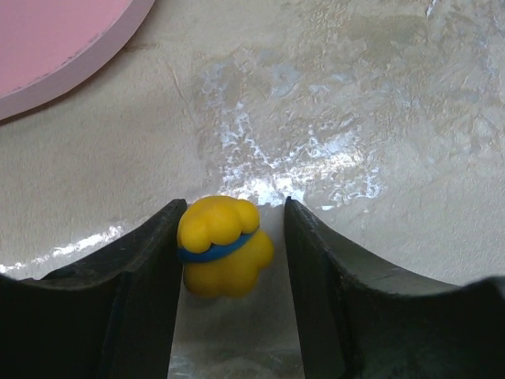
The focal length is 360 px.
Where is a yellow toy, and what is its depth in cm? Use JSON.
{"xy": [225, 250], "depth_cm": 10.2}
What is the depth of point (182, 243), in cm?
10.3
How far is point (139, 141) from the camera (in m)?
0.160
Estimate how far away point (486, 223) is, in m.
0.150
